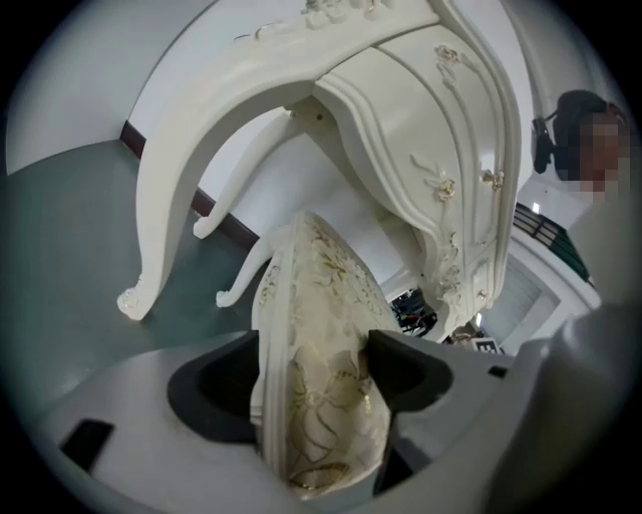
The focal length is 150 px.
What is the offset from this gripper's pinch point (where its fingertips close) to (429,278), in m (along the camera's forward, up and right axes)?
(0.157, 0.009, 0.215)

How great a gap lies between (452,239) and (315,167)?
50.0 centimetres

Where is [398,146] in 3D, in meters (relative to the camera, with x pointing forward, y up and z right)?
(0.101, 0.092, 0.066)

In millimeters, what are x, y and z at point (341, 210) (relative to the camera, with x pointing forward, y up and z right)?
(618, 196, 91)

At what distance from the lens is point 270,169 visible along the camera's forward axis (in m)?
0.51

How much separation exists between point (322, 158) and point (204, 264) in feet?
1.93

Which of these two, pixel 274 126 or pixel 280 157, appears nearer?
pixel 274 126

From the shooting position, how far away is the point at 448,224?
168 mm

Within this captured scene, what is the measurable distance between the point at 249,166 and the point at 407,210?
426 millimetres

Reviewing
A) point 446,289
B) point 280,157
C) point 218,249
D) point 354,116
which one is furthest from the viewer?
point 218,249

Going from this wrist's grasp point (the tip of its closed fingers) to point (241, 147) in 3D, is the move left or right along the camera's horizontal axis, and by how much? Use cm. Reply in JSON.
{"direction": "left", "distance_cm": 28.3}

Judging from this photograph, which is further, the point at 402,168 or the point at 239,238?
the point at 239,238

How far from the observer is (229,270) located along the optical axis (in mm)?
561

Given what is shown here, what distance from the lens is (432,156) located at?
0.10 m

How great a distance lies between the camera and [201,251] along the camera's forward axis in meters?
0.49

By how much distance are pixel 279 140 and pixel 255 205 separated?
299 mm

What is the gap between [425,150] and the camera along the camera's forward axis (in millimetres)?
102

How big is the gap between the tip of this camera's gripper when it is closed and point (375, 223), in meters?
0.64

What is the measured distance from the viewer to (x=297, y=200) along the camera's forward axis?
1.913ft

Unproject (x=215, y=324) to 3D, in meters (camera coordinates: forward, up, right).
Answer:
(0.403, -0.217, -0.334)

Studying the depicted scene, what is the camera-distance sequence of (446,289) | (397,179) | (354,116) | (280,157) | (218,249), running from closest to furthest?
(354,116)
(397,179)
(446,289)
(280,157)
(218,249)

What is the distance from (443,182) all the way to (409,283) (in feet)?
2.58

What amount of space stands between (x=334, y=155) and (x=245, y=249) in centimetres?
56.7

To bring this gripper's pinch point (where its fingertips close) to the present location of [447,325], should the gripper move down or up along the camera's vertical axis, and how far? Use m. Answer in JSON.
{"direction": "down", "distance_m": 0.178}

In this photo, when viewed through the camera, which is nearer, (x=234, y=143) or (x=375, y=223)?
(x=234, y=143)

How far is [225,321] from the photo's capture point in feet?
1.42

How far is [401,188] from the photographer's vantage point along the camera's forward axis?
12.5 cm
